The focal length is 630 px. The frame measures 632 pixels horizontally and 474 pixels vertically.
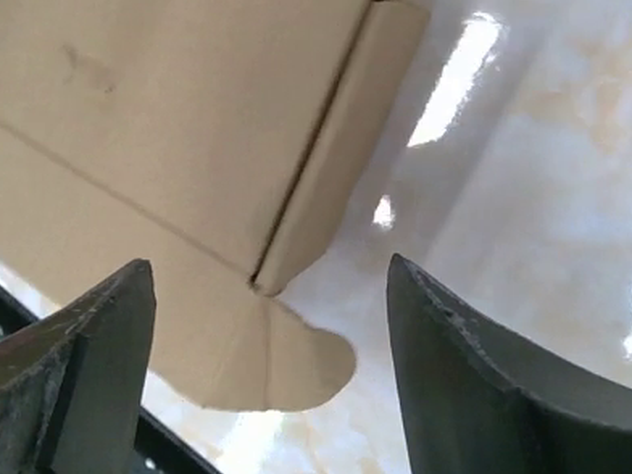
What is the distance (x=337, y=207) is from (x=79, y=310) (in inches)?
4.47

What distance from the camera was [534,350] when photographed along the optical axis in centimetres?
9.6

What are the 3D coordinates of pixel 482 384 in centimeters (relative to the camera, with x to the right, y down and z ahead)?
(2.2, 1.9, 8.5)

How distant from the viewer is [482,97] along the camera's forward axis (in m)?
0.199

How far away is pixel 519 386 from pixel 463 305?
3.5 centimetres

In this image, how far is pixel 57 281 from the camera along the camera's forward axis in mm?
214

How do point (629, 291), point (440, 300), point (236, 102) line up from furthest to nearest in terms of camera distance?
point (629, 291) > point (236, 102) > point (440, 300)

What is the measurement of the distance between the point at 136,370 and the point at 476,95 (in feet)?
0.436

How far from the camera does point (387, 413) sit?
23.9 cm

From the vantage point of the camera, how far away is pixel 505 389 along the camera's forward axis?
0.264 ft

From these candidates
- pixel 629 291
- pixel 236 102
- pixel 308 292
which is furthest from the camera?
pixel 308 292

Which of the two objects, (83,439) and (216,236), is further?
(216,236)

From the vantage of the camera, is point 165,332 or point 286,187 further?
point 165,332

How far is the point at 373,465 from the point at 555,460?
7.58 inches

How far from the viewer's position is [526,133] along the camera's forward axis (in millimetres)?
197

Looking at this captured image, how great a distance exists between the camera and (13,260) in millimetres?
220

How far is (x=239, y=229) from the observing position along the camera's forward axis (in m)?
0.183

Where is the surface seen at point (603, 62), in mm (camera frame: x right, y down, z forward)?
(84, -51, 184)

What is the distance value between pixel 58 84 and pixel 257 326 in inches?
3.89

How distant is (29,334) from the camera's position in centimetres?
9.6

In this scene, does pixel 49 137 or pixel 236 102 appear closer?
pixel 236 102

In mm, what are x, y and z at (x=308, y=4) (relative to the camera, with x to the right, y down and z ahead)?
(-2, -60, 159)
